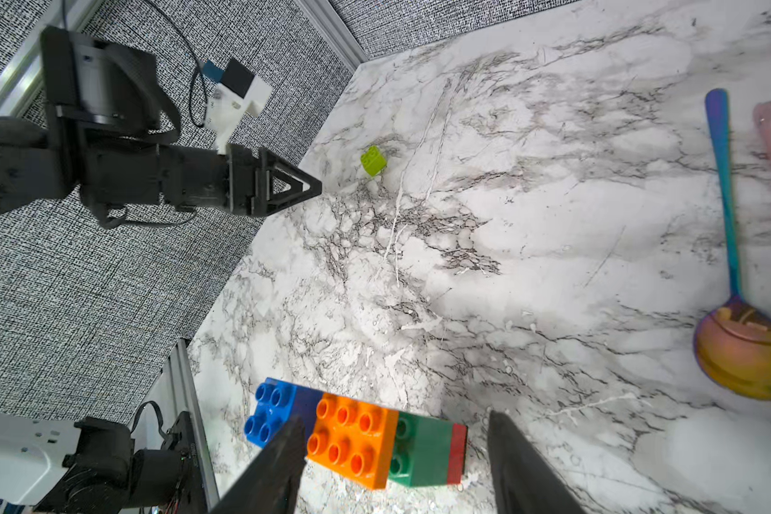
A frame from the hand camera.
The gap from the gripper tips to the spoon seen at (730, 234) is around 24.1 cm.
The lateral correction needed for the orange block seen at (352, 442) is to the left.
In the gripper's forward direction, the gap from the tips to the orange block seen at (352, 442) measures 3.6 cm.
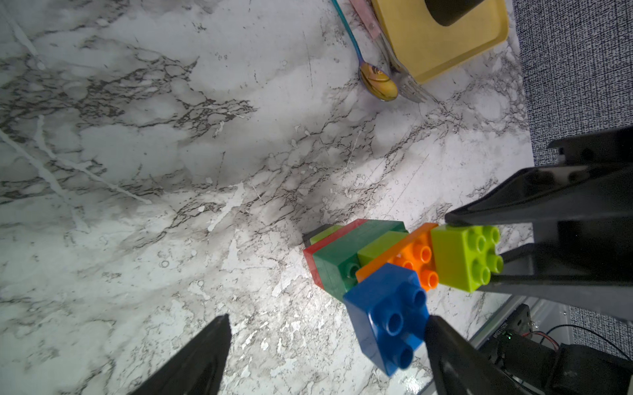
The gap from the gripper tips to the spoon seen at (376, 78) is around 24.5 cm.
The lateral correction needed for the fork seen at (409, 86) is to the right.
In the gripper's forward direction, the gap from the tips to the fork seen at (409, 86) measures 24.6 cm.
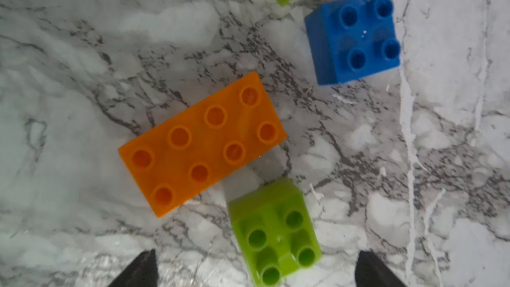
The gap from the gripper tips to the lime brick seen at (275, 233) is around 1.7 cm.
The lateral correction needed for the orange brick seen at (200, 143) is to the left.
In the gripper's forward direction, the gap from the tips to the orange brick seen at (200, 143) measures 2.7 cm.
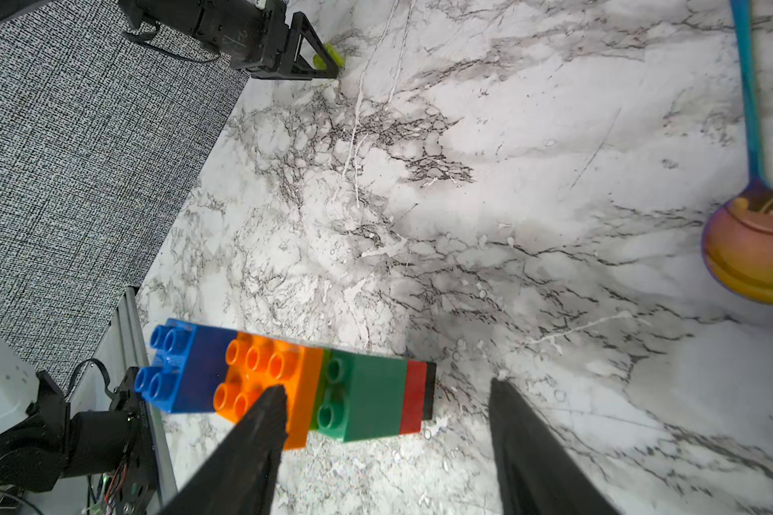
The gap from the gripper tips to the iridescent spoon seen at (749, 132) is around 20.7 cm.
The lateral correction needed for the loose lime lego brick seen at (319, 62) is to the left.
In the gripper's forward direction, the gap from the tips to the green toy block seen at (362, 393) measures 3.6 cm.
